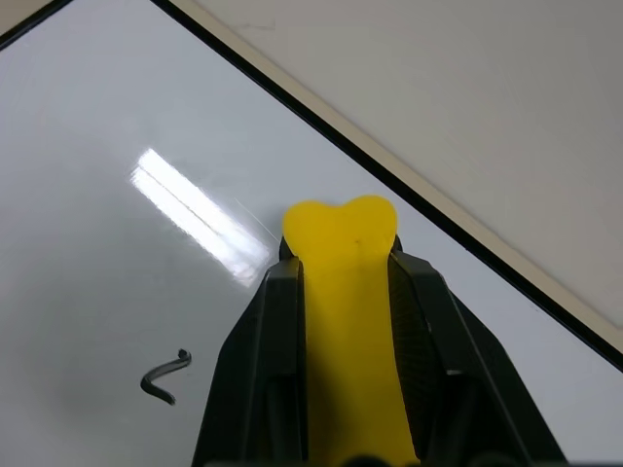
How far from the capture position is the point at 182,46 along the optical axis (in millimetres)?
132

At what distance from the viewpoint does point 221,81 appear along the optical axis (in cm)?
13.0

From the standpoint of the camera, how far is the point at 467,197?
0.129m

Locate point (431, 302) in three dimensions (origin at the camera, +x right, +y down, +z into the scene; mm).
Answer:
(23, 13, 72)

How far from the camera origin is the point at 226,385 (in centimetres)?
6.2

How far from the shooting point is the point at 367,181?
0.124 metres

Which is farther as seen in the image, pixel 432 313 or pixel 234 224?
pixel 234 224

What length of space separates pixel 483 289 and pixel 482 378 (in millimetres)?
58

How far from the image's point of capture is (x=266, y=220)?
0.121 metres

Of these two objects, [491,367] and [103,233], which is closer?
[491,367]

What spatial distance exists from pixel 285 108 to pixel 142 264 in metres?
0.068

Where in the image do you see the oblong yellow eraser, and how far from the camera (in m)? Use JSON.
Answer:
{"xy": [343, 293], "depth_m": 0.095}

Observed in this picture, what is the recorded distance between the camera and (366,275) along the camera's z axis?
0.097 meters

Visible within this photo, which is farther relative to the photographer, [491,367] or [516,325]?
[516,325]

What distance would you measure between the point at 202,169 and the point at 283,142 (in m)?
0.028

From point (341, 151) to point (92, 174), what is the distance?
8.0cm

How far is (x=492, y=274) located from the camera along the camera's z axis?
4.58 inches

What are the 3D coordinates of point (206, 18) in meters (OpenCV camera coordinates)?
(-0.036, -0.078, 0.138)
